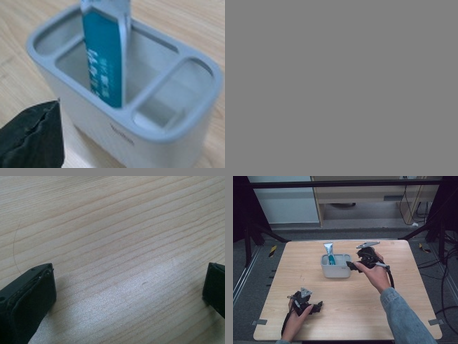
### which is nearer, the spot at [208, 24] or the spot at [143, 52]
The spot at [143, 52] is nearer the lens.

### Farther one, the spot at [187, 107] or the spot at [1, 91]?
The more distant is the spot at [1, 91].

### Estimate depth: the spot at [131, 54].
That's 244 mm.

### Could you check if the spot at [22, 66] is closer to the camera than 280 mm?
Nope.

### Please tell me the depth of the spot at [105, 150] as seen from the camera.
Roughly 284 mm from the viewpoint.

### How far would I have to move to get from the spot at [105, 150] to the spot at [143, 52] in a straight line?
Straight line: 113 mm.

